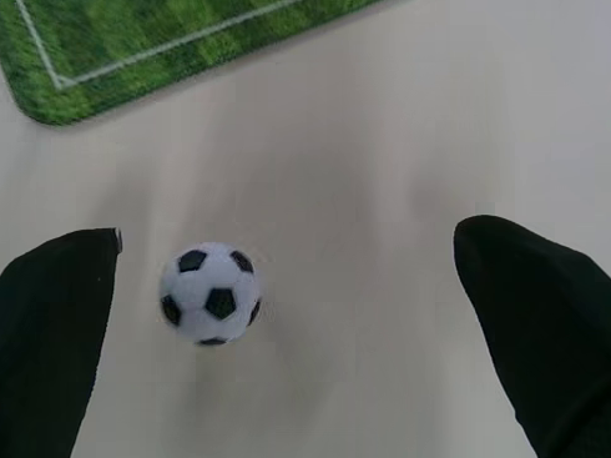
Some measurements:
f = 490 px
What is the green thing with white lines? a mat that looks like a soccer field
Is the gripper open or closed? open
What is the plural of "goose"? geese
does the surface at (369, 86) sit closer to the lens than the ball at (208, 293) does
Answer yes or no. No.
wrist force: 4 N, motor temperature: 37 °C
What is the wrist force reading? The wrist force reads 4 N.
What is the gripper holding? nothing
